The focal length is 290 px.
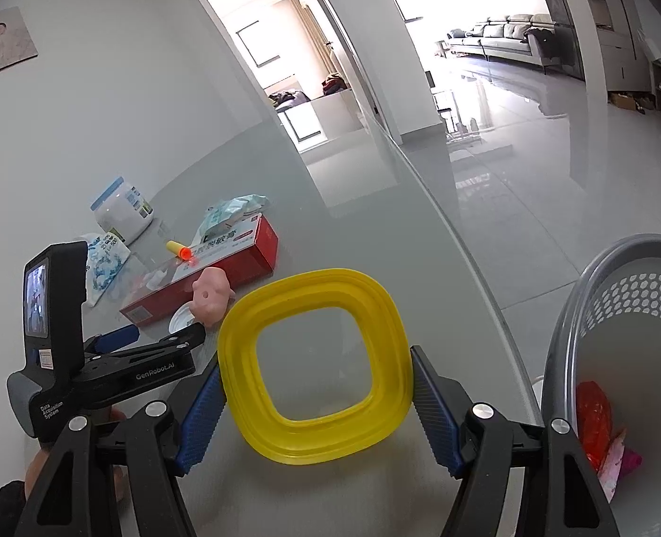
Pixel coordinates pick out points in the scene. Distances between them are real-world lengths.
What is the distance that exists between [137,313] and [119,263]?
0.35 metres

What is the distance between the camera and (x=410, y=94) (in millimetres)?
1877

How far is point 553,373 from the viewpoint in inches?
4.84

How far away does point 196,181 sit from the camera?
2.444 feet

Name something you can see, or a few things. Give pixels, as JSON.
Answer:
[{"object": "grey basket", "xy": [601, 301]}, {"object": "yellow square ring", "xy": [318, 443]}]

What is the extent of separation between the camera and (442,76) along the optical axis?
11.354 feet

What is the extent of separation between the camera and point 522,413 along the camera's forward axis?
10.3cm

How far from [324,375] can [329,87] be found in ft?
13.42

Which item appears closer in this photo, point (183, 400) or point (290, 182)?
point (183, 400)

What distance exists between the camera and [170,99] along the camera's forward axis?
1.37m

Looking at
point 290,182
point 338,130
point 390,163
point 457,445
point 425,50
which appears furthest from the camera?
point 425,50

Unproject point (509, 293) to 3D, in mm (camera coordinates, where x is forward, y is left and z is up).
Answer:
(929, -668, -85)

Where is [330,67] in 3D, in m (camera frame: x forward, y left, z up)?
(4.746, -0.043, 3.999)

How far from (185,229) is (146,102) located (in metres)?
1.37

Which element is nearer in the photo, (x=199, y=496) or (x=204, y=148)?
(x=199, y=496)

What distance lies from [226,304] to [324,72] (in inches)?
238.54

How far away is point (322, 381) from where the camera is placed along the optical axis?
0.16m

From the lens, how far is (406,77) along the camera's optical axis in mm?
1775
